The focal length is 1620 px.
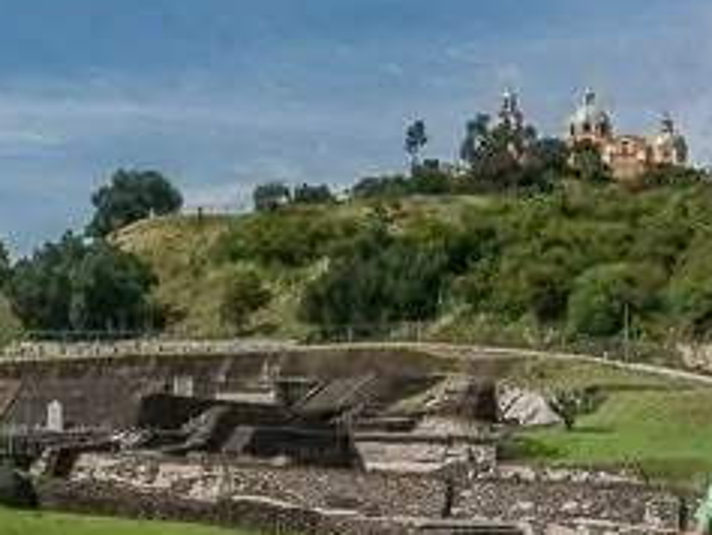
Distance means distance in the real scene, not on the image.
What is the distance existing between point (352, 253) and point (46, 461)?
50037 millimetres

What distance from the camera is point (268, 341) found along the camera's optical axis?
66549 millimetres

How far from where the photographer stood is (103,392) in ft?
149

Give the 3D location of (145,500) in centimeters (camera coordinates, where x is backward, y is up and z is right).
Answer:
(-2353, -343, -308)

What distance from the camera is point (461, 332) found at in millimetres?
60065

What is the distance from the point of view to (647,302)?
66.0 metres

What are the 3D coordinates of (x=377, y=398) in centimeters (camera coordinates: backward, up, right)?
(-4249, -342, 53)

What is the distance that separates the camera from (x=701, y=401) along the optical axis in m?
40.0

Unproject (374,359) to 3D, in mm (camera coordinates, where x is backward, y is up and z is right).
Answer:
(-55095, -3111, 586)

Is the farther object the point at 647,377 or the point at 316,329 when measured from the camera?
the point at 316,329

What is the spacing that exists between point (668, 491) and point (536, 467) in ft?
20.9

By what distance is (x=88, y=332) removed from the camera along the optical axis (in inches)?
3101

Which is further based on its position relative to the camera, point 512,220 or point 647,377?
point 512,220

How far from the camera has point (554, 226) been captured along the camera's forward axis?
78994 mm

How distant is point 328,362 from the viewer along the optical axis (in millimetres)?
56381

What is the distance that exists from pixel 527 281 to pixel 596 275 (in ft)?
13.0

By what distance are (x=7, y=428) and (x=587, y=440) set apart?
14910mm

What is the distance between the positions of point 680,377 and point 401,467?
16.9m

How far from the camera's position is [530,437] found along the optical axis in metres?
35.8

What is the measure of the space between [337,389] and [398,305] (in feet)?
99.0
